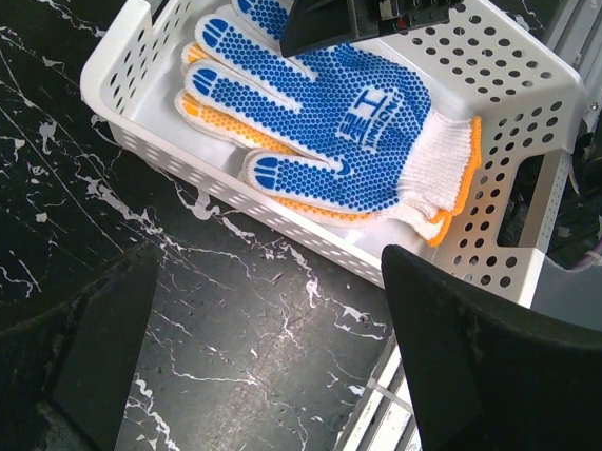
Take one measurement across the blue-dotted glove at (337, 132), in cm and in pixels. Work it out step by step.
Real size: about 21.8 cm
Opposite edges: (202, 18), (435, 214)
Size in pixels = sqrt((435 - 202)^2 + (214 - 18)^2) = 304 px
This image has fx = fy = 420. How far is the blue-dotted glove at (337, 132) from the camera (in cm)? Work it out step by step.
Distance from the camera = focal length * real size / size in pixels = 420 * 21.8 / 304 = 30.1 cm
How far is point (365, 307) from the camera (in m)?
0.320
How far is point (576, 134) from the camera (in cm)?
28.8
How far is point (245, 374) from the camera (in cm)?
28.4
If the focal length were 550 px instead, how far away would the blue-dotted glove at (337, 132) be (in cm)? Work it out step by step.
Distance from the camera = focal length * real size / size in pixels = 550 * 21.8 / 304 = 39.4 cm
